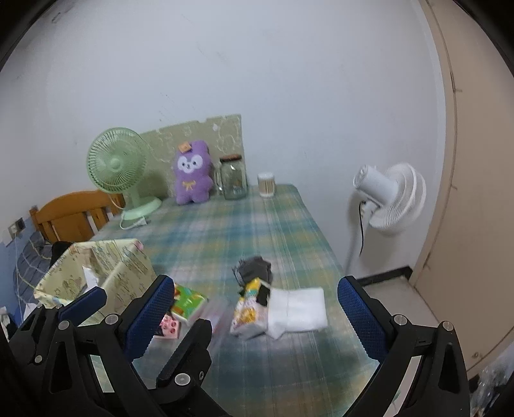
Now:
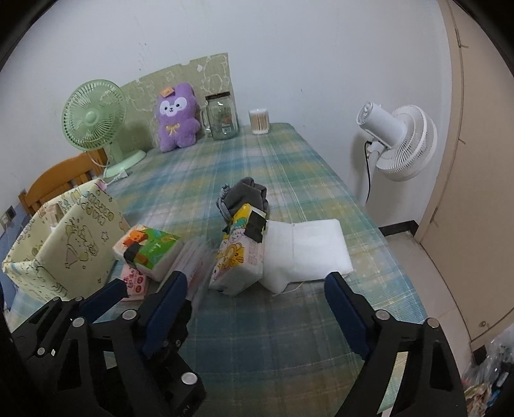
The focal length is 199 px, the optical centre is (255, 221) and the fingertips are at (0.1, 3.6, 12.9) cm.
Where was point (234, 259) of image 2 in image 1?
[249, 318]
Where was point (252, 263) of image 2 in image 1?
[261, 321]
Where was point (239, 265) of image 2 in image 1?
[252, 322]
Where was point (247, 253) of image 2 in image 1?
[257, 314]
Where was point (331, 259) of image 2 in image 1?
[314, 317]
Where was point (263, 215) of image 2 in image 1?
[268, 286]
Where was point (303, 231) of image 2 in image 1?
[295, 297]
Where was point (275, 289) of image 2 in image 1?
[274, 336]
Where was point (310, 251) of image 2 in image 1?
[299, 311]
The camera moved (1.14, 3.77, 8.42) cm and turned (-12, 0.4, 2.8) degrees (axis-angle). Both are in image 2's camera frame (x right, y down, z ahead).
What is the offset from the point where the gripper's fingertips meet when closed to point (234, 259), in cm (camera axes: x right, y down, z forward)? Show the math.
Same point in image 1: (249, 318)
Lens distortion: too large to triangulate
Depth by eye ≈ 14.2 cm
Right of the camera = (x - centre x) × depth / focal length = (234 - 255) × 14.2 / 199 = -1.5 cm
Down from the camera = (y - centre y) × depth / focal length = (259 - 221) × 14.2 / 199 = 2.7 cm
From the fingertips = (right, down, depth) - fingertips = (-1.5, 2.7, 14.2) - (0.1, 3.6, 12.9) = (-1.6, -0.9, 1.3) cm
Would closing now pinch that exact spot? maybe
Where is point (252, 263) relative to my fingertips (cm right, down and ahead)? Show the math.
Same point in image 1: (261, 321)
Lens distortion: too large to triangulate
Depth by eye ≈ 14.2 cm
Right of the camera = (x - centre x) × depth / focal length = (252 - 255) × 14.2 / 199 = -0.2 cm
Down from the camera = (y - centre y) × depth / focal length = (263 - 221) × 14.2 / 199 = 3.0 cm
From the fingertips = (right, down, depth) - fingertips = (-0.2, 3.0, 14.2) - (0.1, 3.6, 12.9) = (-0.3, -0.6, 1.3) cm
Would closing now pinch that exact spot? maybe
